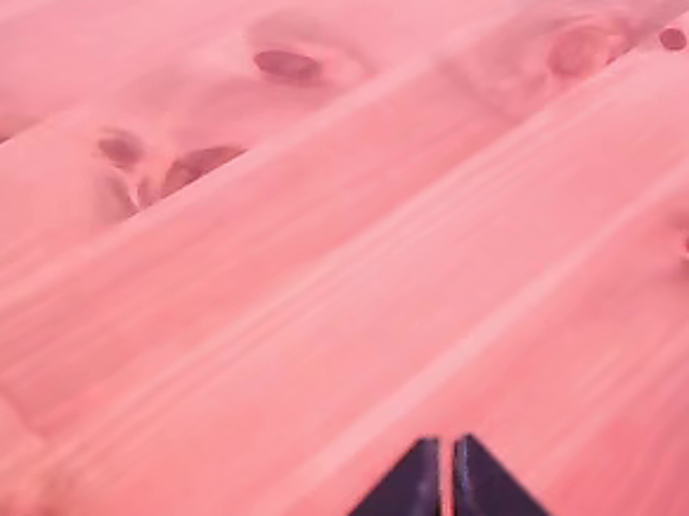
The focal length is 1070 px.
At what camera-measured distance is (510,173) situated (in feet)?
1.15

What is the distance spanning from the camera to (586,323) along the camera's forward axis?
0.32 m

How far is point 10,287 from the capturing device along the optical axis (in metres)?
0.30

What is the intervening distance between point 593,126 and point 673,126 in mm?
30

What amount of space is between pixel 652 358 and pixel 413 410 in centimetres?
7.6

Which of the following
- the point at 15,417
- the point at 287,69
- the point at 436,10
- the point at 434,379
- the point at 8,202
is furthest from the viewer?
the point at 436,10

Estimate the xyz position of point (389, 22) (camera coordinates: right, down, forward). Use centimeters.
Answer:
(1.7, -8.7, 39.1)

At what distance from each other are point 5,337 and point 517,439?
0.14 metres

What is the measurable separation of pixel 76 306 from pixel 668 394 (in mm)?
169

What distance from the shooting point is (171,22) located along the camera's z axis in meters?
0.38

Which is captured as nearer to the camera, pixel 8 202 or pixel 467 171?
pixel 8 202

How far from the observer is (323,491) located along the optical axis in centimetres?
27.5

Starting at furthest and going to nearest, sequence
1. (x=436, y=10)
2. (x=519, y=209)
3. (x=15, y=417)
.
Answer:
1. (x=436, y=10)
2. (x=519, y=209)
3. (x=15, y=417)

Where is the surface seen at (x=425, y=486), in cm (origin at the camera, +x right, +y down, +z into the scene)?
(0.9, 2.4, 11.3)

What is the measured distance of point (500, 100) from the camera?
1.221 ft

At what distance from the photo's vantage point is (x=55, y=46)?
362mm

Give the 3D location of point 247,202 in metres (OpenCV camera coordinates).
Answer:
(-0.030, -0.017, 0.330)

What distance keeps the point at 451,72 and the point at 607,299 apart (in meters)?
0.10

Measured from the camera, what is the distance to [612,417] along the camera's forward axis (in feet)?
0.98

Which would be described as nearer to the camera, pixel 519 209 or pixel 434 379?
pixel 434 379

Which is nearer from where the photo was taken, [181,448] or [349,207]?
[181,448]

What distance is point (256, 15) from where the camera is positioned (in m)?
0.38
